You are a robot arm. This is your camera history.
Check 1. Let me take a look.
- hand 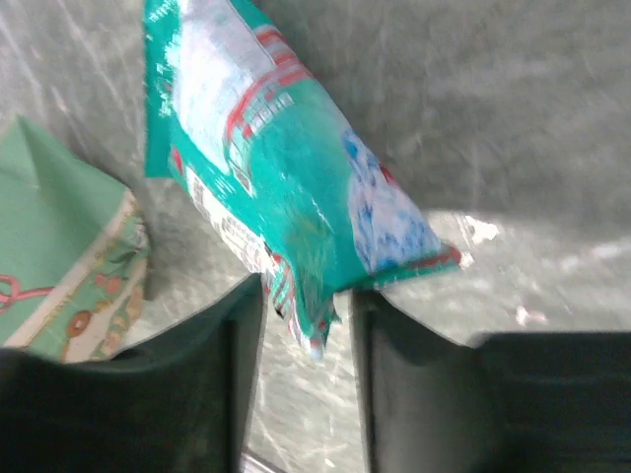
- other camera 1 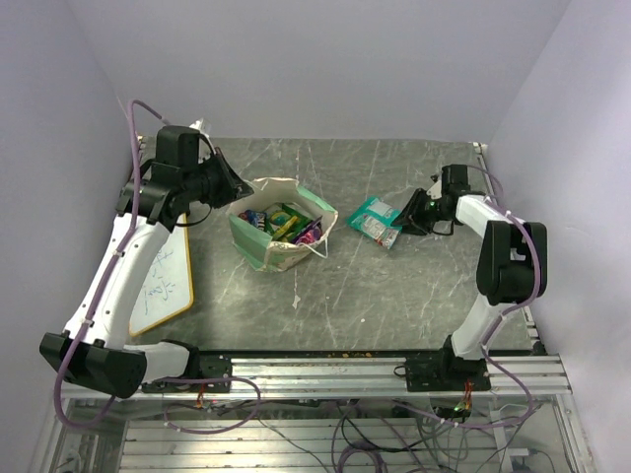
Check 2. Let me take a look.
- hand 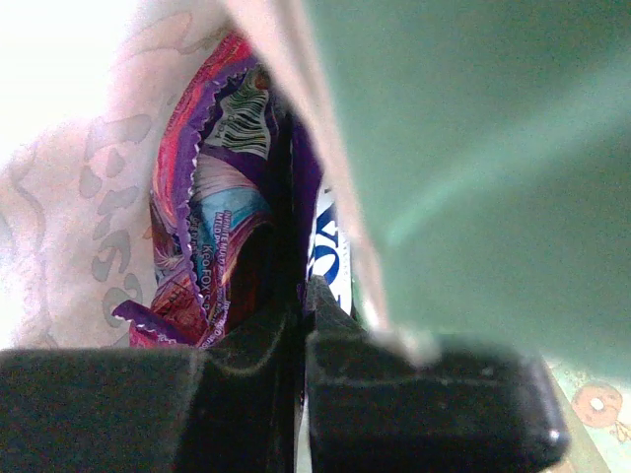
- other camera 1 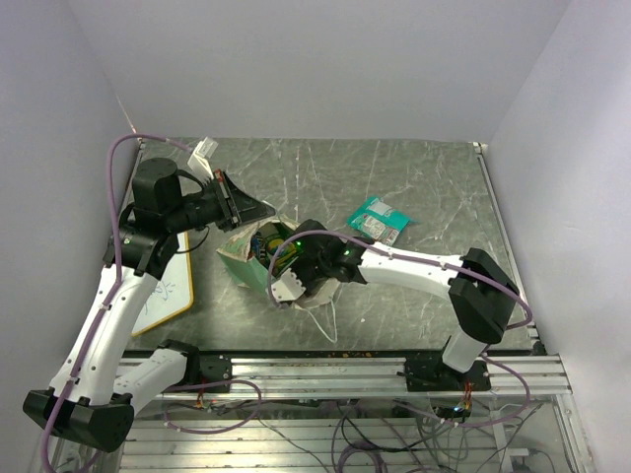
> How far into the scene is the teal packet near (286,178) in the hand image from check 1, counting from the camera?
approx. 12.0 centimetres
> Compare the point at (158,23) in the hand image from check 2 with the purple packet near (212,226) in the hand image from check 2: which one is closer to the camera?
the purple packet near (212,226) in the hand image from check 2
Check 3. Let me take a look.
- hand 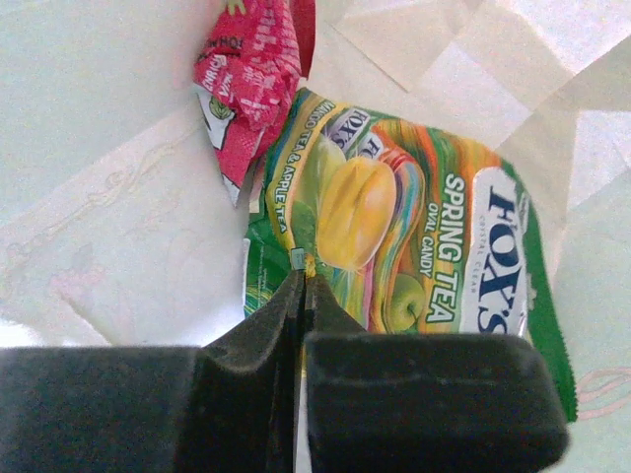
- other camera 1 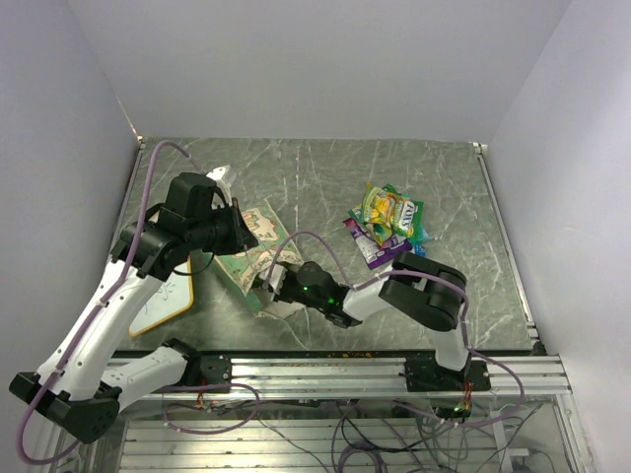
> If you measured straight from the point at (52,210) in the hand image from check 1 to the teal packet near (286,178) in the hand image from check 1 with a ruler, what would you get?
approx. 25.7 centimetres
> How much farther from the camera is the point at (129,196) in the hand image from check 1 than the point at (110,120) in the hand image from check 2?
16.1 centimetres
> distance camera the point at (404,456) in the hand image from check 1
approx. 6.8 centimetres
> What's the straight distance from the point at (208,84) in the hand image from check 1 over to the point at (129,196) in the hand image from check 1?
approx. 22.1 centimetres
